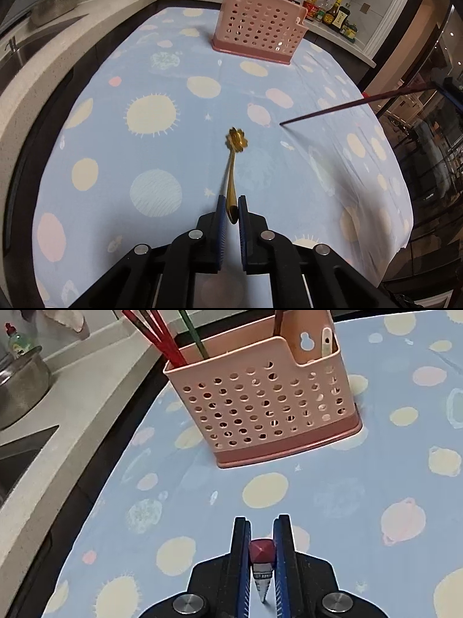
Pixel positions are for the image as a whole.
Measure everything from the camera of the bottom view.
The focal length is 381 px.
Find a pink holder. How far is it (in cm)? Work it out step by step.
Location: (267, 398)
Edge pixels: (189, 413), (343, 365)
Span in pixels = sqrt((343 - 189)^2 + (413 - 365)^2) = 161 px
Actual span: about 17.9 cm
Depth = focal length * actual span / span in pixels = 381 * 17.9 / 161 = 42.4 cm
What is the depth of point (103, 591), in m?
0.377
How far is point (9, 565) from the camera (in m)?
0.395
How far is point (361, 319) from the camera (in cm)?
58.7
